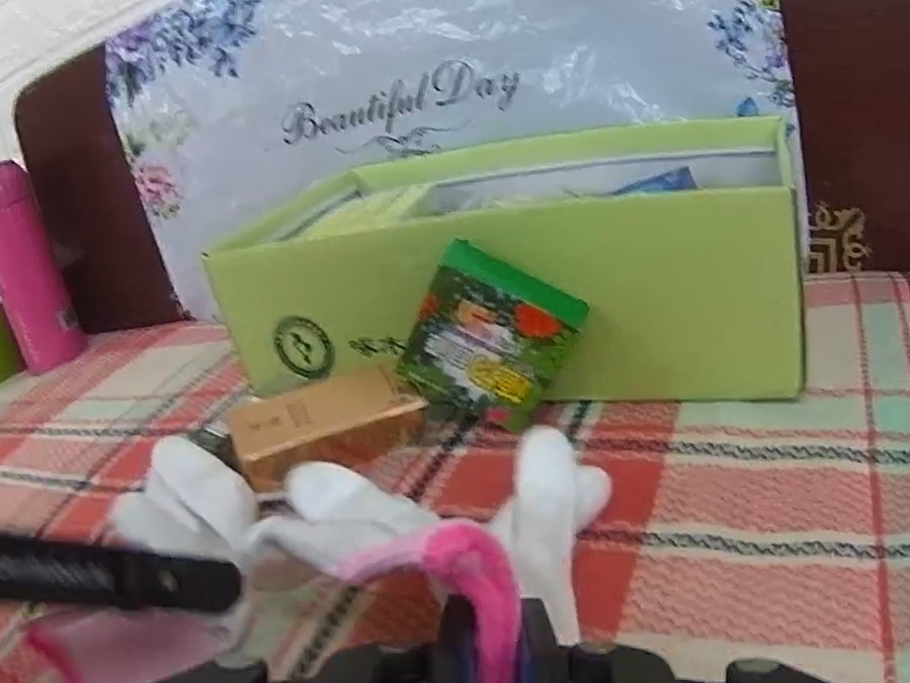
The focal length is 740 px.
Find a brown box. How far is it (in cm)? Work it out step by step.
Pixel: (352, 421)
Edges: (235, 454), (419, 397)
Size in the image = sqrt((419 - 235)**2 + (454 - 397)**2) = 193 px
Actual size ~ 7.9 cm
Distance from the camera = focal length * actual size / size in the image = 740 * 7.9 / 193 = 30.3 cm
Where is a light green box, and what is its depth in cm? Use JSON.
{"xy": [687, 283], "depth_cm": 26.4}
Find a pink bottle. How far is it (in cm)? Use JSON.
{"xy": [6, 220], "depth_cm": 51.7}
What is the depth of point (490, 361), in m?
0.292
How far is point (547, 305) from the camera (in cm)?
27.4
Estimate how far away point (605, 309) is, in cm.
28.3
